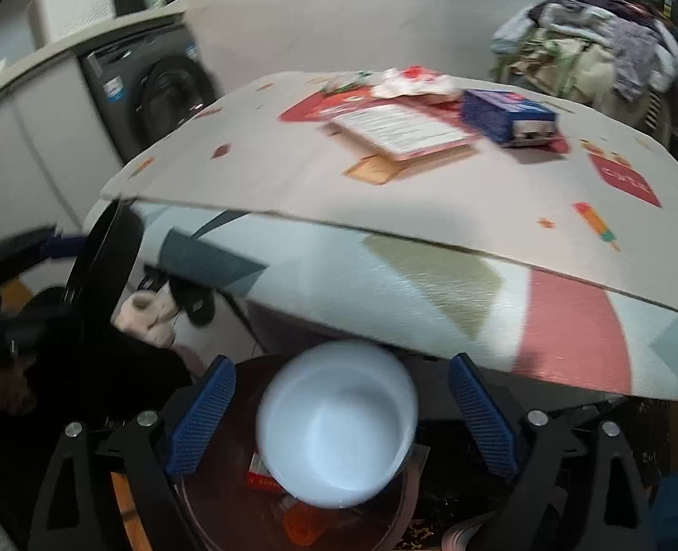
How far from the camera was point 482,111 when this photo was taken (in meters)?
0.241

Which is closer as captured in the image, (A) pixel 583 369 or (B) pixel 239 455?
(A) pixel 583 369

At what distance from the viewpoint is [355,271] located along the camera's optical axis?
0.166 meters

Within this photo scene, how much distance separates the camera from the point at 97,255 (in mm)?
94

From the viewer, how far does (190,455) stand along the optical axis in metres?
0.068

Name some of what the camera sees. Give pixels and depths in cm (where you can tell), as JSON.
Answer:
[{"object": "white bowl", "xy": [337, 423]}, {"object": "washing machine", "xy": [161, 89], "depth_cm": 84.0}, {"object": "bin", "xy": [228, 537]}]

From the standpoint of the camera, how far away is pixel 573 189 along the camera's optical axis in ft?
0.602

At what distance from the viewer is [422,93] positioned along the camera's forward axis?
29.0 centimetres

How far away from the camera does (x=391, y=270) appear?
6.37 inches

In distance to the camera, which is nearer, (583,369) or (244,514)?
(583,369)

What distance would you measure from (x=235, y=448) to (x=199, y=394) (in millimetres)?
360

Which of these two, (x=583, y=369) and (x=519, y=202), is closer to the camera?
(x=583, y=369)

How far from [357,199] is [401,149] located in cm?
6.2

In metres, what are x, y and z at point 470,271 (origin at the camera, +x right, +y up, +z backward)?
(0.073, 0.003, -0.151)

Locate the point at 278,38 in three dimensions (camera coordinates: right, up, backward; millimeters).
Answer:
(-256, 995, -915)

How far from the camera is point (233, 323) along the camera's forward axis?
76.1cm

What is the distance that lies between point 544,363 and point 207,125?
1.714 ft

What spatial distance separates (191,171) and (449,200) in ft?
0.903
